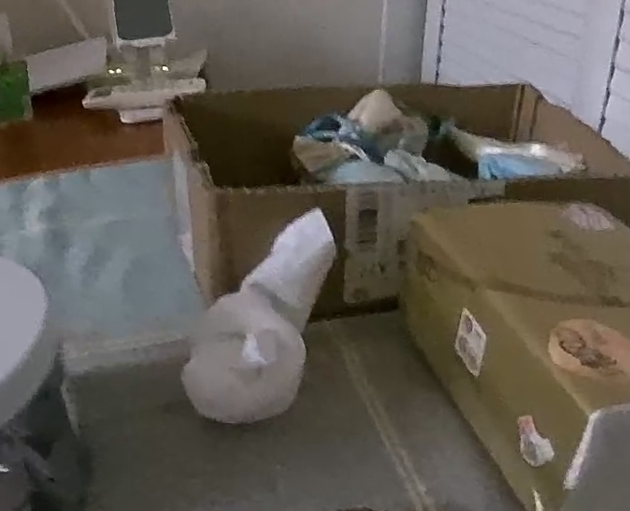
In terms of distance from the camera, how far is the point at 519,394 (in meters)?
0.215

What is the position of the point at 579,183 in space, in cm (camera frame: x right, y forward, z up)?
(12.5, 31.6, 3.7)

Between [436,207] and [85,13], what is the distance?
31.04 inches

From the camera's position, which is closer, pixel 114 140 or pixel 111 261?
pixel 111 261

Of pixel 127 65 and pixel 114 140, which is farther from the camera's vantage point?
pixel 127 65

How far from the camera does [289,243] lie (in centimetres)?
27.9

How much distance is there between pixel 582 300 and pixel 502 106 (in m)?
0.241

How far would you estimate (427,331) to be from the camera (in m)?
0.282

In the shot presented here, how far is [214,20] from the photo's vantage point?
0.965 metres

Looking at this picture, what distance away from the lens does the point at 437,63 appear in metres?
1.013

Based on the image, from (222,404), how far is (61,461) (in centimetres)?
6.2

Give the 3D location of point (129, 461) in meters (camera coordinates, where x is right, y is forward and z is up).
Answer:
(-0.069, 0.241, -0.074)

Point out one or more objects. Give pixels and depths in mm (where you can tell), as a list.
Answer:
- closed yellow carton (577, 349): 201 mm
- open cardboard box (399, 177)

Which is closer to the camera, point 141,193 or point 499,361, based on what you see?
point 499,361

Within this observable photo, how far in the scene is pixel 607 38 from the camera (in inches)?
22.26

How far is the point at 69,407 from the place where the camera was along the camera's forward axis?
8.45 inches

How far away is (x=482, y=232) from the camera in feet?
0.880

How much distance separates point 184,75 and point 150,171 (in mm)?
404
